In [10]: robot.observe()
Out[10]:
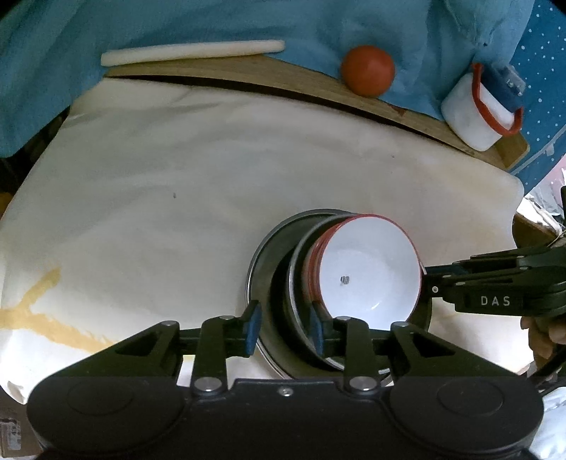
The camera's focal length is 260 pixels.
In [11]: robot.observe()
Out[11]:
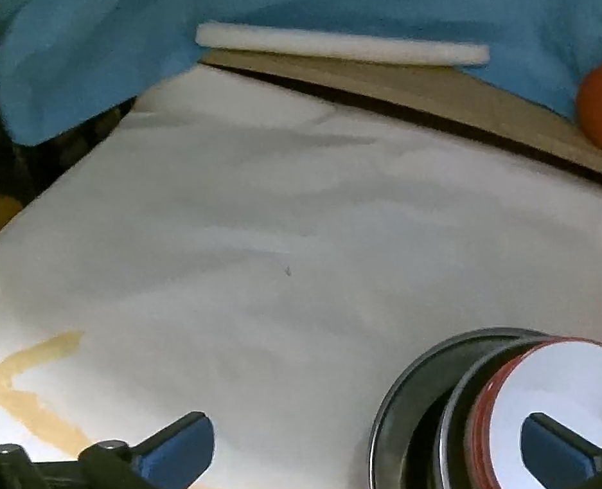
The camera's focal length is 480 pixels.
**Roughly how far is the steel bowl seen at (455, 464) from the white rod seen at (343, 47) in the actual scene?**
Roughly 29.8 cm.

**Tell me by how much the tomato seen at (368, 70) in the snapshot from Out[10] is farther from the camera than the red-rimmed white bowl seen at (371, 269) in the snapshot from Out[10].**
Roughly 6.5 cm.

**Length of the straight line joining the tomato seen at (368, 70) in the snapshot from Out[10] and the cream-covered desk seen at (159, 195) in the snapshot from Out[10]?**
Roughly 26.9 cm.

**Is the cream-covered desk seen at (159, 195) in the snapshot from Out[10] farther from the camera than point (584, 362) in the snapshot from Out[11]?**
Yes.

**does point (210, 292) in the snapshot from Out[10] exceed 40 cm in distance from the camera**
No.

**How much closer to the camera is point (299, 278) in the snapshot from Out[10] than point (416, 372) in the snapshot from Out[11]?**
4.8 cm.

